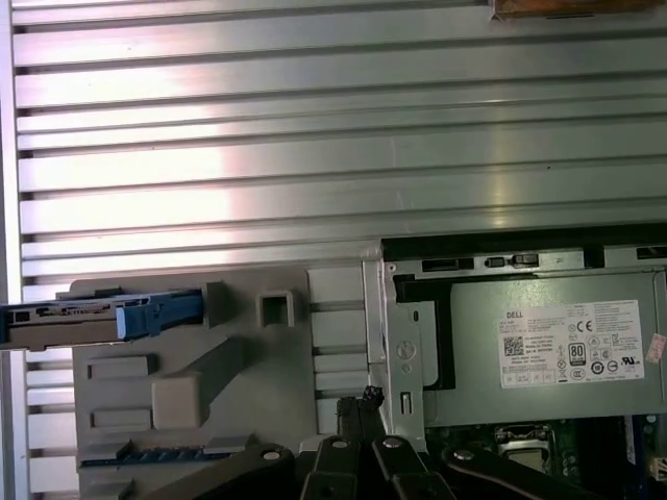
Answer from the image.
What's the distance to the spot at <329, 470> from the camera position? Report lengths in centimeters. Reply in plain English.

The depth is 9.7 cm.

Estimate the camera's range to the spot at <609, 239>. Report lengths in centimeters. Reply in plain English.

Its depth is about 20.9 cm.

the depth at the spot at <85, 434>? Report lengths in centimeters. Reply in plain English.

It's roughly 36.8 cm from the lens.

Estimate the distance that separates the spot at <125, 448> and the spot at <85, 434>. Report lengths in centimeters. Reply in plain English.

I get 4.2 cm.

